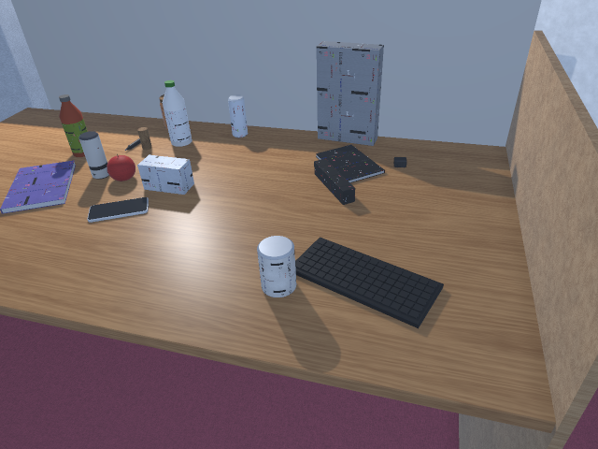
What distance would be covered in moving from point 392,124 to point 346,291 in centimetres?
88.6

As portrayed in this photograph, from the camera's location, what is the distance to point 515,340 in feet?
2.737

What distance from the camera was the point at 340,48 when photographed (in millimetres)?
1339

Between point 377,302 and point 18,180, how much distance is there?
1120 mm

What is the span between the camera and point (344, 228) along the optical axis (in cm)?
112.8

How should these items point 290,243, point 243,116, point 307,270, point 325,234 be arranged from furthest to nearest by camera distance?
point 243,116 → point 325,234 → point 307,270 → point 290,243

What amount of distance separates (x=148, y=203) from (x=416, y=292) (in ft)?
2.450

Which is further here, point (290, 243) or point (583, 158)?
point (290, 243)

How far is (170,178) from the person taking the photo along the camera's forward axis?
1.261 metres

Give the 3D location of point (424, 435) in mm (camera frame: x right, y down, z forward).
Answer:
(441, 739, 1612)

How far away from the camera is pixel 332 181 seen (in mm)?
1235

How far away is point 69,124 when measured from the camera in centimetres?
142.8

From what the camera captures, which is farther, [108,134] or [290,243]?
[108,134]

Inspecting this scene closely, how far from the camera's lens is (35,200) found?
1259 millimetres

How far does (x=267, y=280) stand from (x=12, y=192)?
86.4 cm

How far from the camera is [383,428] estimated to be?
1.637 metres

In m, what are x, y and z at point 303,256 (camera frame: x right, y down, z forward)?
(0.009, 0.072, 1.026)

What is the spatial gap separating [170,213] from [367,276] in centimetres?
55.8

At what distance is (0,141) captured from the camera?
1615mm

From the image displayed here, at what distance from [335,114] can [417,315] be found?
2.618ft

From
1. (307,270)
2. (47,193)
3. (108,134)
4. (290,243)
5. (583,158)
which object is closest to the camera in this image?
(583,158)

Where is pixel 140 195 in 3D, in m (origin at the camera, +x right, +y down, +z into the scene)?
(-0.444, -0.080, 1.287)

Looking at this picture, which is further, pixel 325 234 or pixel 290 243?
pixel 325 234
